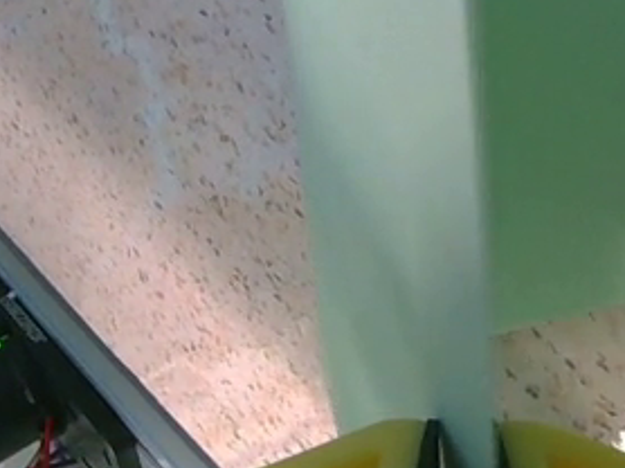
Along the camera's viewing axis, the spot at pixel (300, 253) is 7.7 in out.
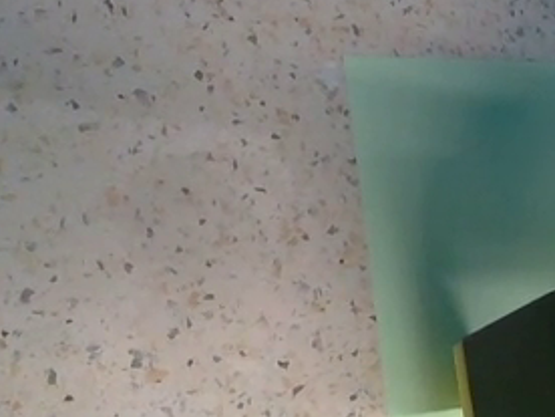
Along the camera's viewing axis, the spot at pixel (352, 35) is 8.8 in out.
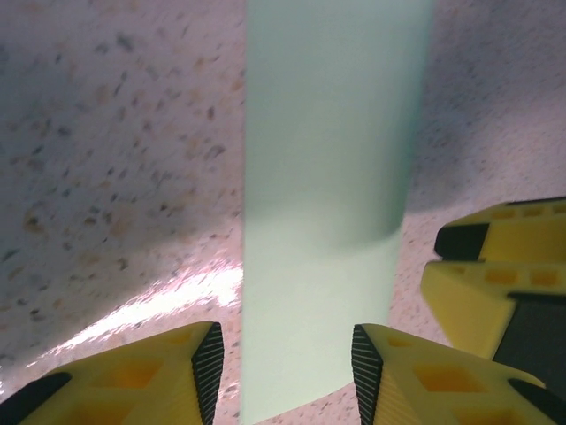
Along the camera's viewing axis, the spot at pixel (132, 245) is 4.0 in out.
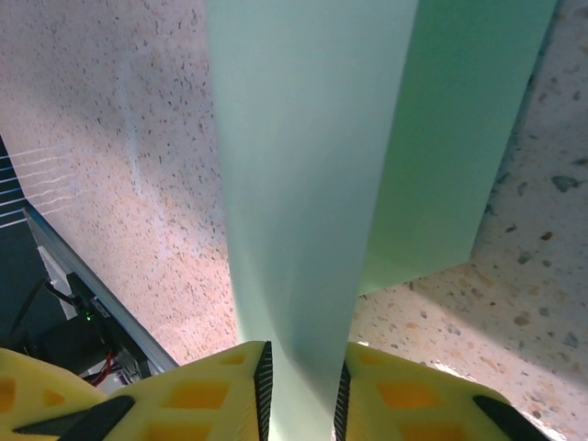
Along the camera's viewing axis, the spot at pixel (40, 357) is 14.7 in out.
